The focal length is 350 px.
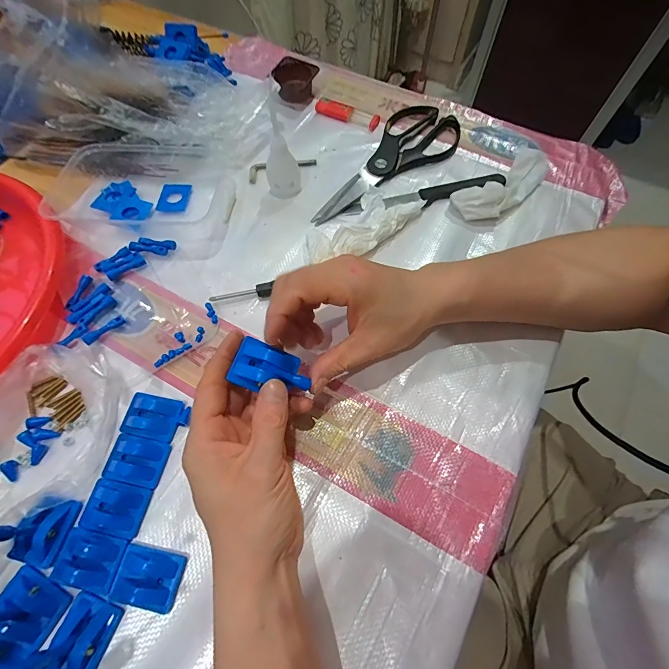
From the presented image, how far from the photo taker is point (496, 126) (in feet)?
1.449

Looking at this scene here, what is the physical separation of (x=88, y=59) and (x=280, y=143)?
0.977ft

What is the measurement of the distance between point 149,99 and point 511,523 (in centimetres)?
72.7

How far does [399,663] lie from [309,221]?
37.4 centimetres

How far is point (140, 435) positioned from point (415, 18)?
196.3 cm

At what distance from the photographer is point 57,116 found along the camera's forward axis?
1.219ft

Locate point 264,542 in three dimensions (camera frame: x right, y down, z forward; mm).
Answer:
(-39, 115, 195)

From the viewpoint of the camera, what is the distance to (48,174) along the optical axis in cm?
41.5

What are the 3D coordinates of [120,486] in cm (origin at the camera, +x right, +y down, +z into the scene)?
(-16.1, 11.4, 26.5)

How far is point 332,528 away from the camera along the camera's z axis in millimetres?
258

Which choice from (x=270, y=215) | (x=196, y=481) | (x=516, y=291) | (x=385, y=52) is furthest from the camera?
(x=385, y=52)

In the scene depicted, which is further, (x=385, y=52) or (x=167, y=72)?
(x=385, y=52)

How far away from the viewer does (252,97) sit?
0.405 meters

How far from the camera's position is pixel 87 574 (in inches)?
9.55

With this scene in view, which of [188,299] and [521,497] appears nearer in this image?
[188,299]

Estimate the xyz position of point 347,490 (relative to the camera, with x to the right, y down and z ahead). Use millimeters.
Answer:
(10, 120, 270)

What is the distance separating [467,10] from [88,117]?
1.685 meters

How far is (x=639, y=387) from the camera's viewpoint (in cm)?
136.4

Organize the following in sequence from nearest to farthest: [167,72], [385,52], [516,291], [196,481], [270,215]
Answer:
[196,481], [516,291], [270,215], [167,72], [385,52]

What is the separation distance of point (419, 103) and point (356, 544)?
50.3 centimetres

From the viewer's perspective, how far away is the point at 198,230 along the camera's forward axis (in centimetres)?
37.8

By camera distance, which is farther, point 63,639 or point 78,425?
point 78,425

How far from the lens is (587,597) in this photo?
0.984ft
